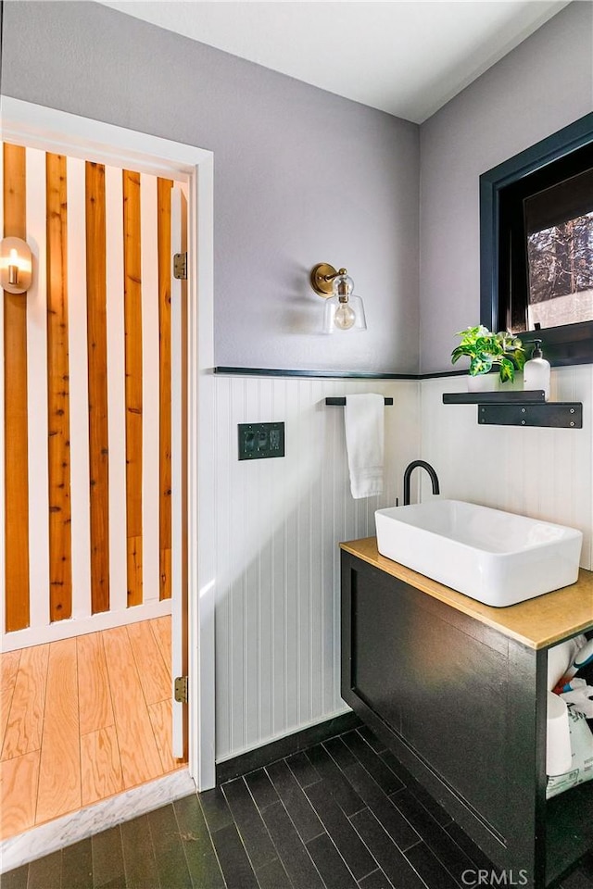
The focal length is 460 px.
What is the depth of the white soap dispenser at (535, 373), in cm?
141.1
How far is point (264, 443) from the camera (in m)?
1.609
